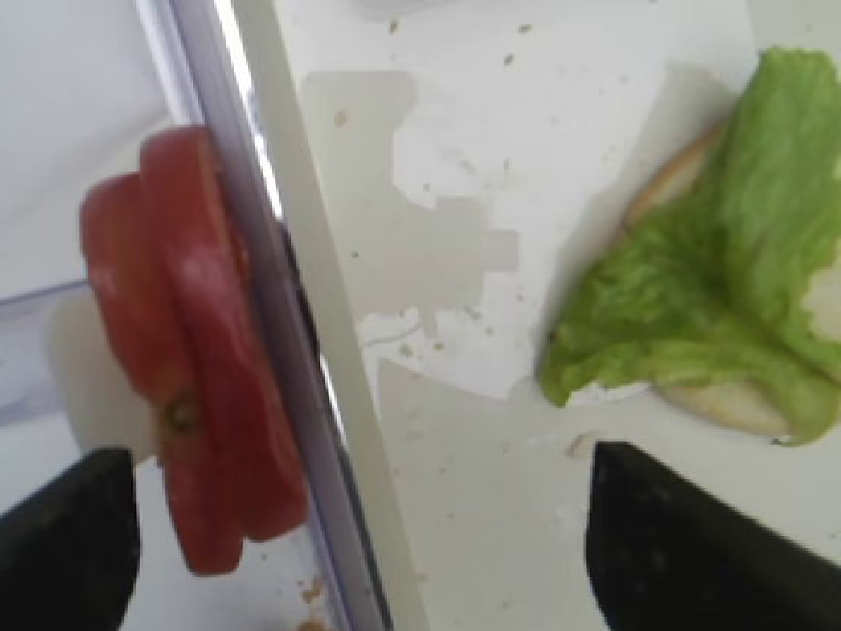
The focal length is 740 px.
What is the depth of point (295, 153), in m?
0.192
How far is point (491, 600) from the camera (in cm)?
23.2
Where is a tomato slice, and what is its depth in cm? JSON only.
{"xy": [141, 317], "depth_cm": 14.5}
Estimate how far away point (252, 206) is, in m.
0.181
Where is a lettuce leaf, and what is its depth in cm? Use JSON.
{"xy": [692, 302], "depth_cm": 18.8}
